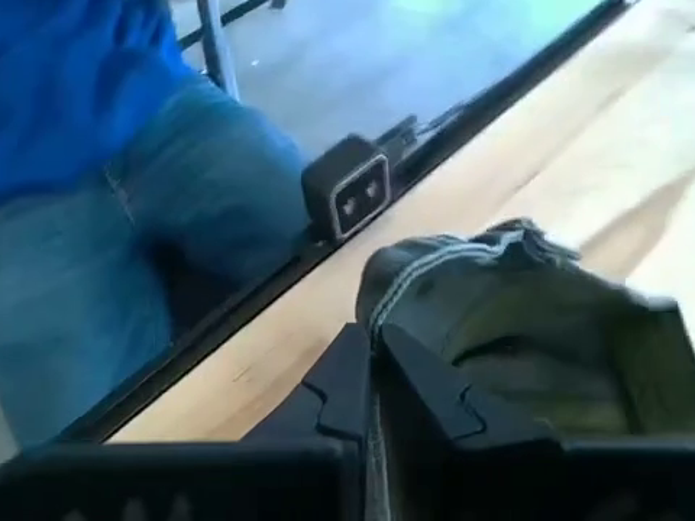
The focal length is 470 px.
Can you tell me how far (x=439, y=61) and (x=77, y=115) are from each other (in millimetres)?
1399

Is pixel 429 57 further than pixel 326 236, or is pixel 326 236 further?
pixel 429 57

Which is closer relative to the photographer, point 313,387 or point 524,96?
point 313,387

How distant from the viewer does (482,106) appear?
353mm

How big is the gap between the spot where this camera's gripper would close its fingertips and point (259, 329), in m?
0.172

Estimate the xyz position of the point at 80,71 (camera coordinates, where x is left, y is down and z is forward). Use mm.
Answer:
(277, -196, 477)

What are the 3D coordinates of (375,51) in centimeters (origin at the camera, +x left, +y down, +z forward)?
(-10.1, -75.4, 169.8)

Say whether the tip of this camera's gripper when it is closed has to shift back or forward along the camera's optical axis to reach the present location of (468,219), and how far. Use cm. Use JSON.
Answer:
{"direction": "forward", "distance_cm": 19.1}

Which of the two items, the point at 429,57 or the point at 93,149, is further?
the point at 429,57

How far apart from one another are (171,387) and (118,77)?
1.285 ft

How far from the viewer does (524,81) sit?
14.34 inches

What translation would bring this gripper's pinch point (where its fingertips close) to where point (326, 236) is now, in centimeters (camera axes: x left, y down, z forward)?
(2.0, -3.4, 17.8)

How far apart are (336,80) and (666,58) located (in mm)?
1369

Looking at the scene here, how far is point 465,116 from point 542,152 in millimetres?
61

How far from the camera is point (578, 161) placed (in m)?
0.320

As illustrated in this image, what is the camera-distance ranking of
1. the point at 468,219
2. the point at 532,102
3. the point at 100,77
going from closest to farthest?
the point at 468,219, the point at 532,102, the point at 100,77

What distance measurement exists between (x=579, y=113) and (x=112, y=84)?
0.458m

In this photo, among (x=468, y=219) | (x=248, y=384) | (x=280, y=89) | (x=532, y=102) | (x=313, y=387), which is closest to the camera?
(x=313, y=387)

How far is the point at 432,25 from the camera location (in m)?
1.755

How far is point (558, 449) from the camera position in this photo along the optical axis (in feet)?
0.125

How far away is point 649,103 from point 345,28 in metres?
1.657

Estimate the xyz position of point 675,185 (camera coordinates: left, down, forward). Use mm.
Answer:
(-210, -48, 305)

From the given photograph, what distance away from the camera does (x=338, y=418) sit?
6.3 cm

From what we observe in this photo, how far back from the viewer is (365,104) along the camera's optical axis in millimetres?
1538

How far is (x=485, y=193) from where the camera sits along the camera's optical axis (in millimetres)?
311

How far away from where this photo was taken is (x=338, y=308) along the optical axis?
273 mm

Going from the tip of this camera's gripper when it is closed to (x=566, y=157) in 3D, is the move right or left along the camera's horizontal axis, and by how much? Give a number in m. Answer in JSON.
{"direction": "right", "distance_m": 0.142}
